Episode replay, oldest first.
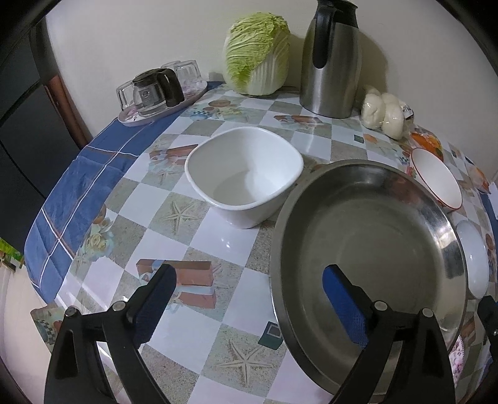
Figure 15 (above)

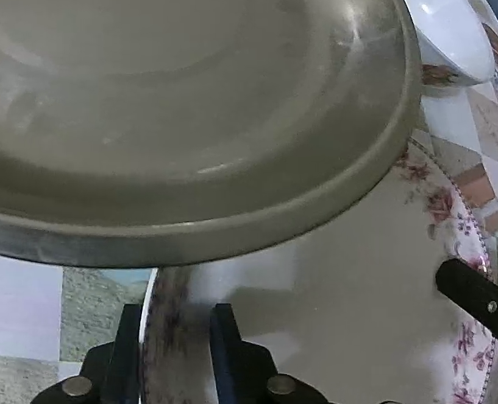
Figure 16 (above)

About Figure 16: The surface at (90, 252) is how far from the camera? 6.4 centimetres.
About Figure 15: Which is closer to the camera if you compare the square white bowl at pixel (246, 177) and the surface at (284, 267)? The surface at (284, 267).
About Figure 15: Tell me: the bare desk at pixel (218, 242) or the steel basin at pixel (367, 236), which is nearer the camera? The steel basin.
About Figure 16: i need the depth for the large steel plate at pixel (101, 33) 11.6 centimetres.
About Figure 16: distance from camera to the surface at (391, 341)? 15.6 centimetres.
